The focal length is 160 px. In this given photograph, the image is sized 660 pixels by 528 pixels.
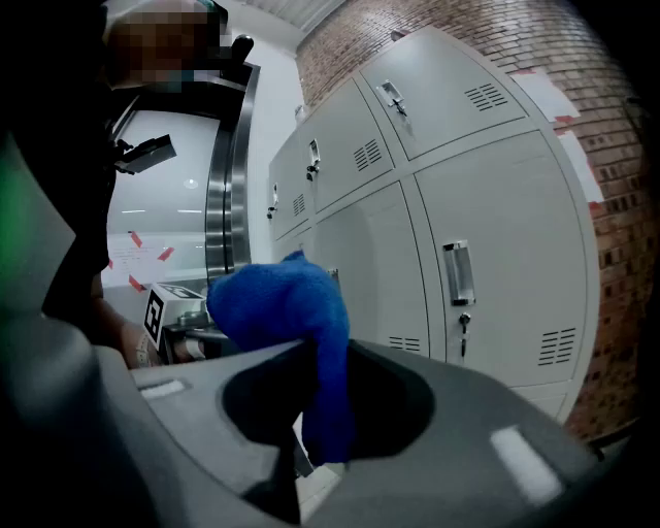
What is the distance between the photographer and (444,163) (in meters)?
0.21

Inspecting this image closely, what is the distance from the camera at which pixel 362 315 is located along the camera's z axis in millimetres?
359

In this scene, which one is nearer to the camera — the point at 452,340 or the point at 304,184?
the point at 452,340

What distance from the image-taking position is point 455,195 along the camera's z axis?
0.21 m

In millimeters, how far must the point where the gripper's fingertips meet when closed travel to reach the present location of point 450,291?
242

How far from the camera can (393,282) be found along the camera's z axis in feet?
0.99

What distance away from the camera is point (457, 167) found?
19.9cm

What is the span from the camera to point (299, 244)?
1.749ft

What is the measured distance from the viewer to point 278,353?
73 mm

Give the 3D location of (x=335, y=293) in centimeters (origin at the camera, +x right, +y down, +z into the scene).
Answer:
(0.3, 2.0, 10.1)

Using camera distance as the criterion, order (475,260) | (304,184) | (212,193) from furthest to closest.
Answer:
(212,193), (304,184), (475,260)

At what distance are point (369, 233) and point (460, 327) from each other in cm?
25.6

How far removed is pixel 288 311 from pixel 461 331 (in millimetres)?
290

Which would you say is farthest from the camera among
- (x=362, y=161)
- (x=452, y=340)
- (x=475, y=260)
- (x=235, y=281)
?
(x=362, y=161)

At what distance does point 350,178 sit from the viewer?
0.37 meters

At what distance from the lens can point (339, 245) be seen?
1.320 feet

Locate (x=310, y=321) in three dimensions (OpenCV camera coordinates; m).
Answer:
(-0.012, 0.037, 0.094)

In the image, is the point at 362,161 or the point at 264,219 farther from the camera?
the point at 264,219

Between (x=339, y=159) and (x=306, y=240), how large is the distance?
266 mm

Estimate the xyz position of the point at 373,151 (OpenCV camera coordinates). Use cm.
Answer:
(10.1, -26.2, 31.2)

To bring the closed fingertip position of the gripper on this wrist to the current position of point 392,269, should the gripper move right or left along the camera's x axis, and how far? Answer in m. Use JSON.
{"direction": "right", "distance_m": 0.132}

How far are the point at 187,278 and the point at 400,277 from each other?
0.92m

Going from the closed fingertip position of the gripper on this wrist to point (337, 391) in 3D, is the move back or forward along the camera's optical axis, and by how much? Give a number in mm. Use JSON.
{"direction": "back", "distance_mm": 19}

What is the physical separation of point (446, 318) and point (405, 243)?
0.15m

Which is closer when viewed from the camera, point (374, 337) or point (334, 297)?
point (334, 297)

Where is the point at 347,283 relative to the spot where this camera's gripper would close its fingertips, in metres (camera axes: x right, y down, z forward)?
(0.048, -0.002, 0.284)

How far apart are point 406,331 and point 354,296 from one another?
0.475 feet
